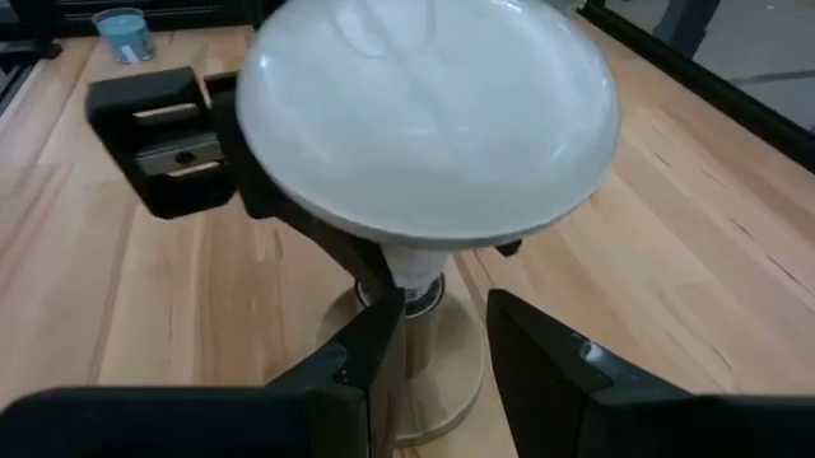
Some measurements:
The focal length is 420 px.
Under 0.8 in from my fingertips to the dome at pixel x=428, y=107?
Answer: No.
